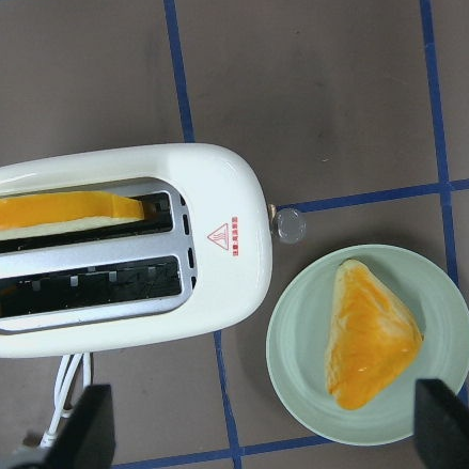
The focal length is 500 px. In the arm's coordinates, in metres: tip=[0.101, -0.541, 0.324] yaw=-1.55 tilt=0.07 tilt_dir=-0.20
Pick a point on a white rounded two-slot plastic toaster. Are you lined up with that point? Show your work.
White rounded two-slot plastic toaster: at (233, 287)
Going straight down, the gripper lands at: (239, 292)
Gap right in the image ≈ -0.004 m
Gap up in the image ≈ 0.003 m
Image right, in the arm's axes = (cos(yaw), sin(yaw)) = (cos(-1.55), sin(-1.55)) = (0.021, -1.000)
Image up, in the arm's axes = (-sin(yaw), cos(yaw)) = (1.000, 0.021)
Move = gap right × image right + gap up × image up = -0.004 × (0.021, -1.000) + 0.003 × (1.000, 0.021) = (0.003, 0.004) m
Target = tip + move = (0.101, -0.541) + (0.003, 0.004) = (0.104, -0.537) m
Distance to move = √(0.003² + 0.004²) = 0.005 m
Lined up (within 0.02 m)? 0.005 < 0.02, so yes
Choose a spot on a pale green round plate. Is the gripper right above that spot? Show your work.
Pale green round plate: at (295, 363)
Going straight down, the gripper lands at: (239, 292)
Gap right in the image ≈ 0.060 m
Gap up in the image ≈ -0.106 m
Image right, in the arm's axes = (cos(yaw), sin(yaw)) = (cos(-1.55), sin(-1.55)) = (0.021, -1.000)
Image up, in the arm's axes = (-sin(yaw), cos(yaw)) = (1.000, 0.021)
Move = gap right × image right + gap up × image up = 0.060 × (0.021, -1.000) + (-0.106) × (1.000, 0.021) = (-0.105, -0.062) m
Target = tip + move = (0.101, -0.541) + (-0.105, -0.062) = (-0.004, -0.603) m
Distance to move = √((-0.105)² + (-0.062)²) = 0.122 m
Lined up (within 0.02 m)? 0.122 ≥ 0.02, so no
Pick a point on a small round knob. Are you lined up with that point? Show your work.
Small round knob: at (288, 225)
Going straight down, the gripper lands at: (239, 292)
Gap right in the image ≈ 0.036 m
Gap up in the image ≈ 0.040 m
Image right, in the arm's axes = (cos(yaw), sin(yaw)) = (cos(-1.55), sin(-1.55)) = (0.021, -1.000)
Image up, in the arm's axes = (-sin(yaw), cos(yaw)) = (1.000, 0.021)
Move = gap right × image right + gap up × image up = 0.036 × (0.021, -1.000) + 0.040 × (1.000, 0.021) = (0.041, -0.035) m
Target = tip + move = (0.101, -0.541) + (0.041, -0.035) = (0.142, -0.576) m
Distance to move = √(0.041² + (-0.035)²) = 0.054 m
Lined up (within 0.02 m)? 0.054 ≥ 0.02, so no
